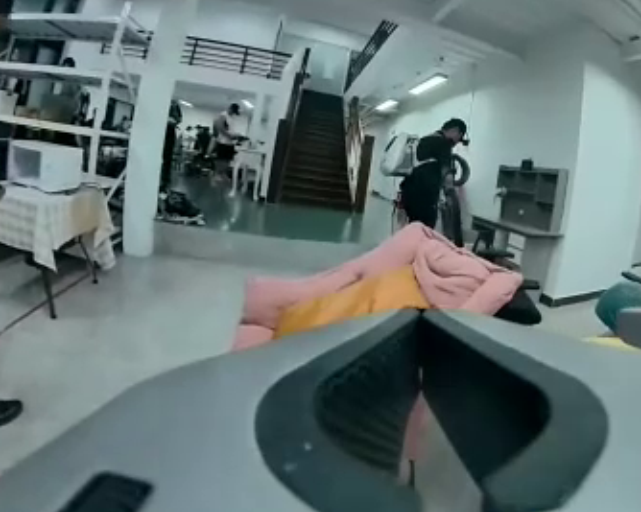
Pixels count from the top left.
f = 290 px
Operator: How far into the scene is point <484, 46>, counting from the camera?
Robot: 2.19m
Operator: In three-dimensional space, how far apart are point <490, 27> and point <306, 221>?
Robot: 3.11m
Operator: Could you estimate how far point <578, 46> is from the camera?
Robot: 1.46m
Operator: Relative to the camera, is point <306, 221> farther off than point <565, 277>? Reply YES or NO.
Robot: YES
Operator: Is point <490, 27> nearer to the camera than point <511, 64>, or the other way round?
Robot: Point <490, 27>
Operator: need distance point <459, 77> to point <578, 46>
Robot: 2.25m
